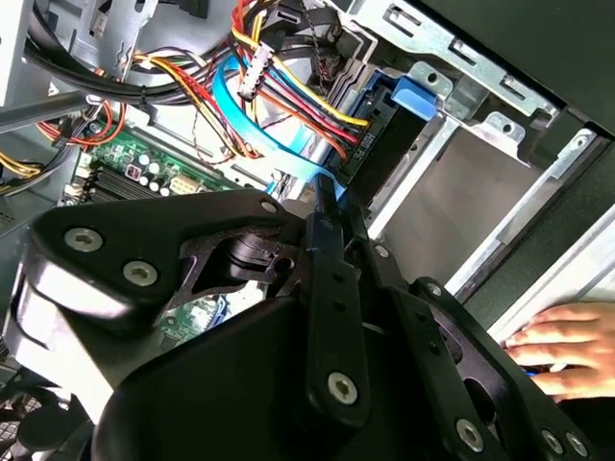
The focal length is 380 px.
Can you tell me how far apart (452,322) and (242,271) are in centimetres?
6.3

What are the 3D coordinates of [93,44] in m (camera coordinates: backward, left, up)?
(-0.228, 0.129, 0.112)

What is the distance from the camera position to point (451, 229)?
0.757 feet

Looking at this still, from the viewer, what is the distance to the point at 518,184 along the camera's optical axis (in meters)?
0.181

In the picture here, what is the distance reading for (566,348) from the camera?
13.85 inches

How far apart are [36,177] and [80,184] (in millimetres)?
35

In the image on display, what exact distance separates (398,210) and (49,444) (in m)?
0.336

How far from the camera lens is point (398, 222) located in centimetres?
31.3

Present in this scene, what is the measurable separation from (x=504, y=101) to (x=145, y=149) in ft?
0.841

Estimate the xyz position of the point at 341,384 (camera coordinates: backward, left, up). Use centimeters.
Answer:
(-6.6, -0.6, -2.7)

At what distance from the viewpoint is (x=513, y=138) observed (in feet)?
0.487

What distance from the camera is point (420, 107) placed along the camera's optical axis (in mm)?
141

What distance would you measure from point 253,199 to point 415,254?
0.568 feet

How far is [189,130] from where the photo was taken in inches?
11.87

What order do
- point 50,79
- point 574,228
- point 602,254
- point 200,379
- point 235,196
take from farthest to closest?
point 602,254 > point 50,79 > point 574,228 > point 235,196 > point 200,379

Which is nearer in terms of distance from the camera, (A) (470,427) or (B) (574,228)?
(A) (470,427)

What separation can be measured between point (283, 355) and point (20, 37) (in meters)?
0.149

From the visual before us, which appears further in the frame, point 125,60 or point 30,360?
point 125,60

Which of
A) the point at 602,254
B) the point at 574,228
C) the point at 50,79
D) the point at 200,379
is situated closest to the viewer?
the point at 200,379

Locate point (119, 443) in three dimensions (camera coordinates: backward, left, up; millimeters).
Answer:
(-50, 25, -29)

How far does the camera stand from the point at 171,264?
0.075 metres

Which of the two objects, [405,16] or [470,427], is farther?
[405,16]

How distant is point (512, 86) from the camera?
13.1 centimetres
